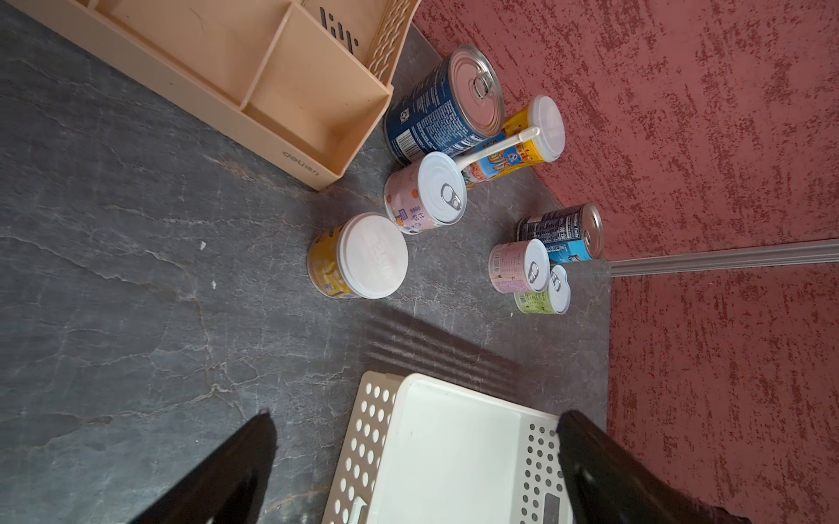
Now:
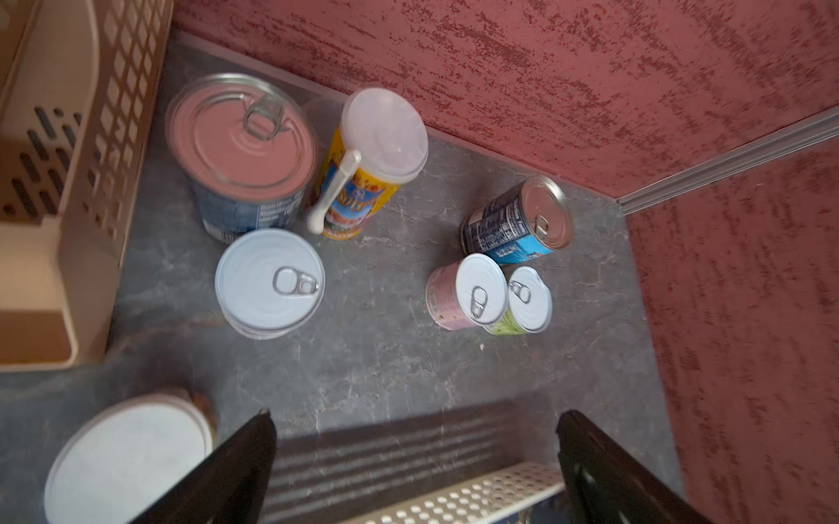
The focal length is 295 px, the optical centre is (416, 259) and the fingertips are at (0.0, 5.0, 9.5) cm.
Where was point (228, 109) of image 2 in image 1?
[470, 70]
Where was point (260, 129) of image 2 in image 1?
[479, 89]
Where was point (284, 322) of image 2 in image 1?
[441, 218]
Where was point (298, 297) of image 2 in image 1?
[450, 207]
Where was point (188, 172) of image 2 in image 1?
[451, 89]
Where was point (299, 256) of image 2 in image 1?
[456, 183]
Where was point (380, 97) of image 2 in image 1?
[552, 104]
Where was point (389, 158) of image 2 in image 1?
[550, 141]
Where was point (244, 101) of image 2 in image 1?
[477, 70]
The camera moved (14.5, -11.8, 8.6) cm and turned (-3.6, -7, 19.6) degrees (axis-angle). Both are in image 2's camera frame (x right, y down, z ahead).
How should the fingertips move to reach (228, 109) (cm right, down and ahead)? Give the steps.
Match in image 1: (470, 70)
Lens distortion: small
Corrected for the turn = (470, 70) rotated by (3.6, 7, -19.6) degrees = (436, 25)
Parallax in x = 436 − 228 = 208 px
Pixels from centre = 436 − 416 = 20 px
Depth = (focal length × move right − pixels from centre × move ahead) ÷ parallax = (295 × 14.5 − 20 × 8.6) ÷ 208 = (4277.5 − 172) ÷ 208 = 4105.5 ÷ 208 = 19.7 cm
Right of the camera ≈ -12.5 cm
Down from the camera ≈ -9.5 cm
Offset = (right, down, depth) − fingertips = (-12.5, -9.5, 19.7) − (0.0, 5.0, 9.5) = (-12.5, -14.5, 10.2) cm
Is that point where the fingertips would close? no
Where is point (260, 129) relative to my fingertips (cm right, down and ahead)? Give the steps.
Match in image 1: (479, 89)
Lens distortion: small
Corrected for the turn = (479, 89) rotated by (3.6, 7, -19.6) degrees = (452, 41)
Parallax in x = 452 − 260 = 192 px
Pixels from centre = 452 − 416 = 36 px
Depth = (focal length × move right − pixels from centre × move ahead) ÷ parallax = (295 × 14.5 − 36 × 8.6) ÷ 192 = (4277.5 − 309.6) ÷ 192 = 3967.9 ÷ 192 = 20.7 cm
Right of the camera ≈ -11.0 cm
Down from the camera ≈ -8.6 cm
Offset = (right, down, depth) − fingertips = (-11.0, -8.6, 20.7) − (0.0, 5.0, 9.5) = (-11.0, -13.6, 11.2) cm
Is that point where the fingertips would close? no
